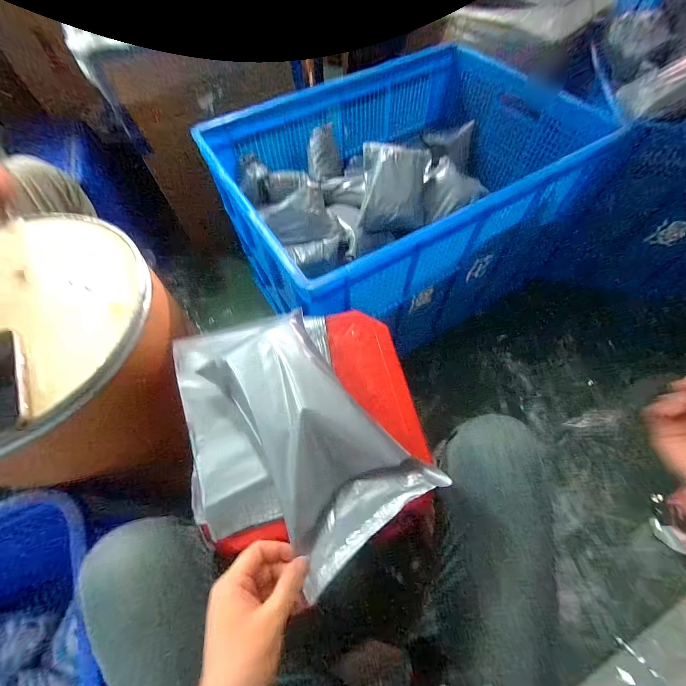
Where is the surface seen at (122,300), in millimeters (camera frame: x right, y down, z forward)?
(-321, -62, 458)

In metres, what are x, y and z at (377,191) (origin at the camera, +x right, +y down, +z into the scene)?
(0.074, -0.329, 0.683)

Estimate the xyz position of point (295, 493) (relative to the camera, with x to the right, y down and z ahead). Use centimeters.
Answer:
(-4.7, 15.1, 31.5)

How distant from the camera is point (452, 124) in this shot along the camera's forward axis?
43.60 inches

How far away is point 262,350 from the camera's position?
375mm

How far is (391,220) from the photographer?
690mm

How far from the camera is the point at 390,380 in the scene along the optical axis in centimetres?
44.2

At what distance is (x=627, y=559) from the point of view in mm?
747

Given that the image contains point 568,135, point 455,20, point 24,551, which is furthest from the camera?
point 455,20

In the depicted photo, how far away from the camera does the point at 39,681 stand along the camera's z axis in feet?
2.004

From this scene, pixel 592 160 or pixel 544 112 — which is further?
pixel 544 112

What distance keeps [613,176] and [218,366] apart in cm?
107.5

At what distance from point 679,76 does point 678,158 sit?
0.900 ft

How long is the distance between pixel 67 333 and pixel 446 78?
1268 millimetres

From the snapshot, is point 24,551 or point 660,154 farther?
point 660,154

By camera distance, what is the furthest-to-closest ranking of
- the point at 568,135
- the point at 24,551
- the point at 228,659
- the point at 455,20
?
the point at 455,20 → the point at 568,135 → the point at 24,551 → the point at 228,659

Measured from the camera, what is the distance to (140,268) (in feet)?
1.613

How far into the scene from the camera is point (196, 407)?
42.2 centimetres

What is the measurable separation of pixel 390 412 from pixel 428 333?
596 mm

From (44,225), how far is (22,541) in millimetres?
663

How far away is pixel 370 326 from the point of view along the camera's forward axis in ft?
1.600

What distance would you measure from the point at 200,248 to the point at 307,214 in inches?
26.53

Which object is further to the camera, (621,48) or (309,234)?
(621,48)
